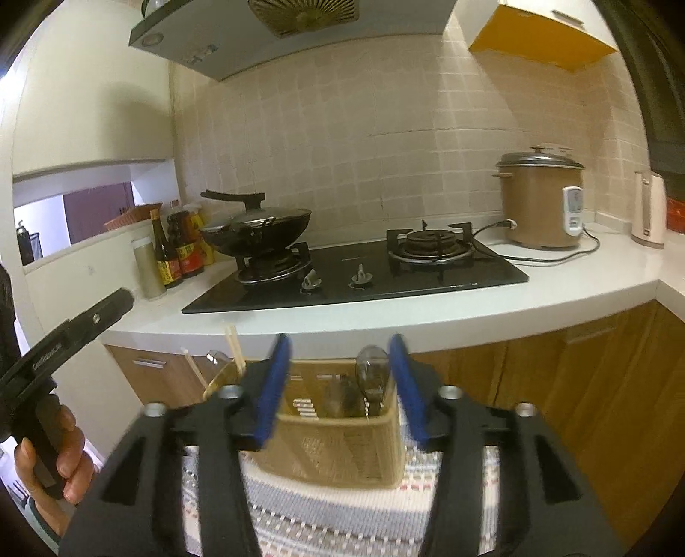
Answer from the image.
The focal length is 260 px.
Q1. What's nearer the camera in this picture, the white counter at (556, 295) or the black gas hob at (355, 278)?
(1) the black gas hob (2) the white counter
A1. 2

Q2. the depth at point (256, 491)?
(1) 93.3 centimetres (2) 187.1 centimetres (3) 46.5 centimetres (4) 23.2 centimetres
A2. 4

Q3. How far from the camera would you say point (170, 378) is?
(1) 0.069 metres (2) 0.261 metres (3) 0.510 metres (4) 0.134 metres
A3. 3

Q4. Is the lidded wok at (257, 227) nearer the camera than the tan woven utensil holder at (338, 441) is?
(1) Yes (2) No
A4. 2

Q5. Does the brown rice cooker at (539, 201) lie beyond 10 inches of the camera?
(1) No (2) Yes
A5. 2

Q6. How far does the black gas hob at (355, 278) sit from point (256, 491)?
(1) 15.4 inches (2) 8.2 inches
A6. 1

